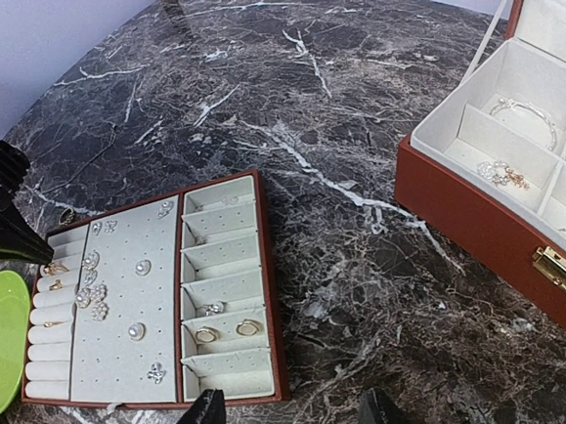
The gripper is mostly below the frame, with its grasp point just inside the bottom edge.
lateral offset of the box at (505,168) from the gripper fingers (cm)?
right: 16.1 centimeters
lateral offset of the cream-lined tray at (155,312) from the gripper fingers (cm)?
left: 8.6 centimeters
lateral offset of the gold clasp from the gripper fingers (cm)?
right: 13.1 centimeters
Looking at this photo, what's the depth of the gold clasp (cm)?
approx. 12.9 centimeters
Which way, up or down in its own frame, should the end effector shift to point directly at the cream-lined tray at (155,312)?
down
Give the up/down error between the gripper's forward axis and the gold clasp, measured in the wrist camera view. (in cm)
up: 1.7 centimeters
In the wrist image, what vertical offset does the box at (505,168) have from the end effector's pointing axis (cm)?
up: 4.0 centimeters
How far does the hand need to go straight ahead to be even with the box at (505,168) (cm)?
approx. 15.3 centimeters
